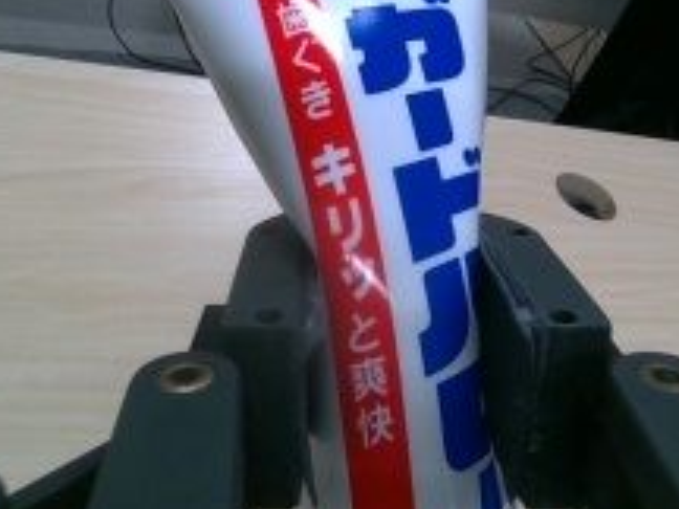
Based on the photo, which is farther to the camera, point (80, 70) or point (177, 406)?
point (80, 70)

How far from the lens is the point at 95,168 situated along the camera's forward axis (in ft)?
1.208

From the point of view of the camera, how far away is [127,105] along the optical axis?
41.1 cm

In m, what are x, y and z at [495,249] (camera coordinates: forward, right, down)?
(0.094, 0.021, -0.001)

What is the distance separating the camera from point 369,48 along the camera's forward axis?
0.276ft

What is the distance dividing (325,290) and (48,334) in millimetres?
244

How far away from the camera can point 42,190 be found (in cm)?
34.6

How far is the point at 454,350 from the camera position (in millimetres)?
89

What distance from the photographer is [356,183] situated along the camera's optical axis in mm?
84

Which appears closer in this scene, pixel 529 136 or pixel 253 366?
pixel 253 366

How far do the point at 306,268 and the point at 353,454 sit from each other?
0.079ft

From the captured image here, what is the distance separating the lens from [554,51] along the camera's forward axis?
222.5cm

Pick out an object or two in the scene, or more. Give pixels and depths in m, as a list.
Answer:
- toothpaste tube (366, 164): 0.084 m

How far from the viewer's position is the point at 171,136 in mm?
405

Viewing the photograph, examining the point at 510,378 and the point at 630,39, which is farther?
the point at 630,39

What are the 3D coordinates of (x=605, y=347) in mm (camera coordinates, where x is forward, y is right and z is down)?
(77, 30, 10)

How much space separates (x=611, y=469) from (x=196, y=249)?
297 millimetres

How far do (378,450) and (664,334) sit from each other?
1.285 feet
